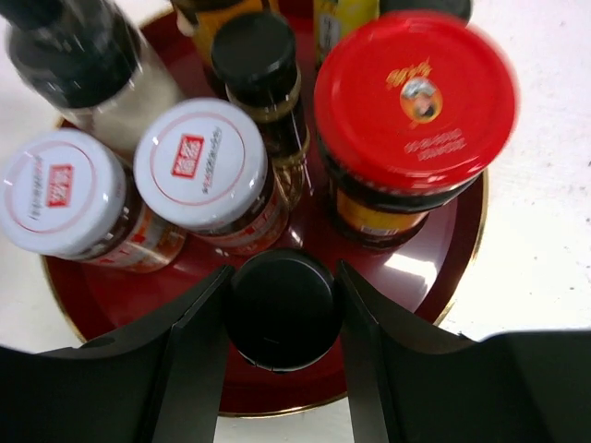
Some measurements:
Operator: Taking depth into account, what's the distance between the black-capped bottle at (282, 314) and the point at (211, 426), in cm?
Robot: 3.9cm
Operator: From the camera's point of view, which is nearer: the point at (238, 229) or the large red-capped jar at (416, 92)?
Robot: The large red-capped jar at (416, 92) is nearer.
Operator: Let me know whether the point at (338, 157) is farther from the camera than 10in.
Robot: no
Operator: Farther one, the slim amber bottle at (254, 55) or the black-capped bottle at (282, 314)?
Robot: The slim amber bottle is the farther one.
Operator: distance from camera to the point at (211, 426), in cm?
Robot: It's roughly 10.7cm from the lens.
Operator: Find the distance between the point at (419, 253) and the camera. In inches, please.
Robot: Close to 9.3in.
